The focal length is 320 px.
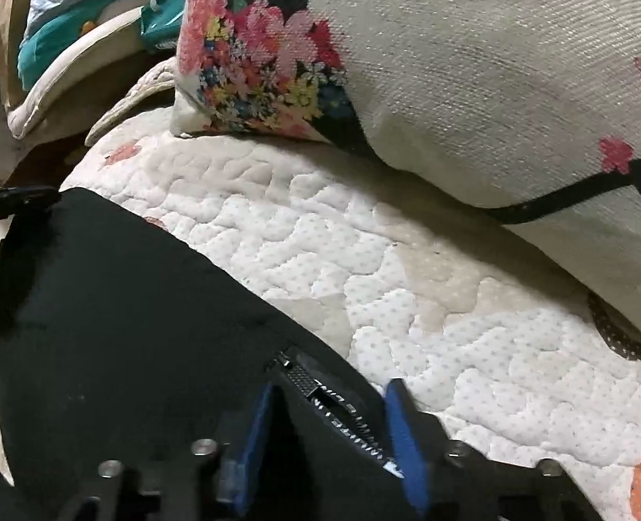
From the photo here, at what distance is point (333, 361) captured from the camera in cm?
12.0

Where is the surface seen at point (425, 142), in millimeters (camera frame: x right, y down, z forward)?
(41, -47, 117)

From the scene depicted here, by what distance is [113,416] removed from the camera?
11.6 cm

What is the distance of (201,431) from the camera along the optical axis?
0.111 meters

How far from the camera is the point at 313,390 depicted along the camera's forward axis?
0.111m

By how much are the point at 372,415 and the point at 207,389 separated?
68 mm

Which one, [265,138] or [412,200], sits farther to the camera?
[265,138]

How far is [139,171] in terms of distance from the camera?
216 millimetres

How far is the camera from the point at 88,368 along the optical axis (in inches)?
5.12

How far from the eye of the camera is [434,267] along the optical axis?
0.471 ft

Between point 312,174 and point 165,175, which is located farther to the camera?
point 165,175

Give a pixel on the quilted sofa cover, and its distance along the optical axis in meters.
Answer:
(463, 317), 0.130 meters

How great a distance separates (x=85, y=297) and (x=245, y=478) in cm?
15.6

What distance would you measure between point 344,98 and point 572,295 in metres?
0.140

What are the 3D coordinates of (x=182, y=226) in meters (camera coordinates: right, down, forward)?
(-0.082, -0.022, 0.179)

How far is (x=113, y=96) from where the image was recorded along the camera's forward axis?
1.030ft

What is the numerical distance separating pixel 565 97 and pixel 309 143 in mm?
137

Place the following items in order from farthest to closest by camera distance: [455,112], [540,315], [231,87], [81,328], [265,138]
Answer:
[265,138] > [231,87] > [81,328] > [540,315] > [455,112]
